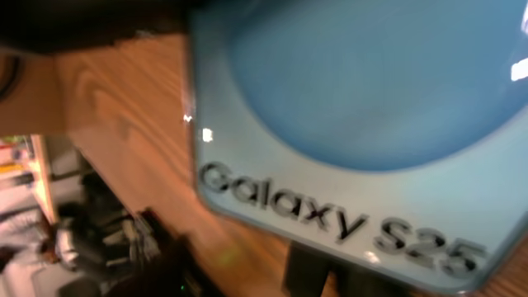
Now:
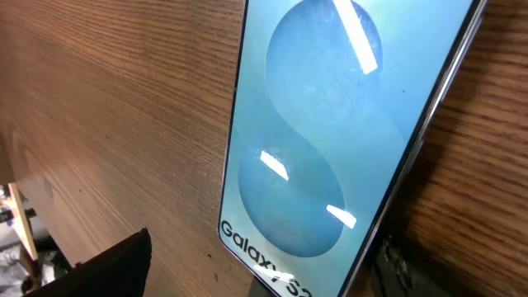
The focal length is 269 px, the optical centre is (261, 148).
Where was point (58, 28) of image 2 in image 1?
out of view
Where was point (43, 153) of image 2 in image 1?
[128, 89]
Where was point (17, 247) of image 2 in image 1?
[35, 211]
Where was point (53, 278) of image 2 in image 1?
[67, 244]
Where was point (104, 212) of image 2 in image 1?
hidden
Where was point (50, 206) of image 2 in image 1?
[119, 150]
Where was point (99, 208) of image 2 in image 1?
hidden
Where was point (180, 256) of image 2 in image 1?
hidden
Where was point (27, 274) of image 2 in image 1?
[43, 238]
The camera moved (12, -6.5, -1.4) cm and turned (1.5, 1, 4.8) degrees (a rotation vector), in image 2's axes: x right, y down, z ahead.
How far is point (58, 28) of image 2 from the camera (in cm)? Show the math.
Same point in image 1: out of view, so can't triangulate
Depth: about 22.6 cm
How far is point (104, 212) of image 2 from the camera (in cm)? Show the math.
Same point in image 1: hidden, so can't triangulate
Depth: about 27.9 cm
